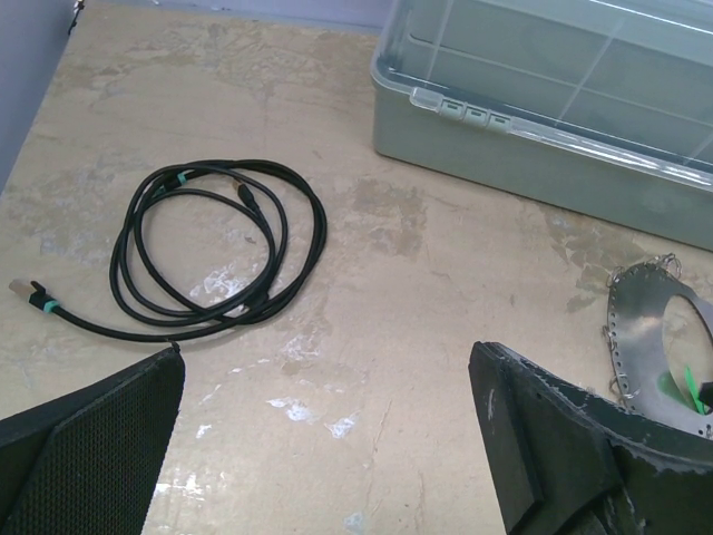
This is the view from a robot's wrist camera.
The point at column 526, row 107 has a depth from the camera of 38.1 centimetres.
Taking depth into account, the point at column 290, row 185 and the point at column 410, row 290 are 15.6 centimetres apart.
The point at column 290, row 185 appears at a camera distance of 47.0 centimetres.
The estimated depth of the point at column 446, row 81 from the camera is 38.4 centimetres.
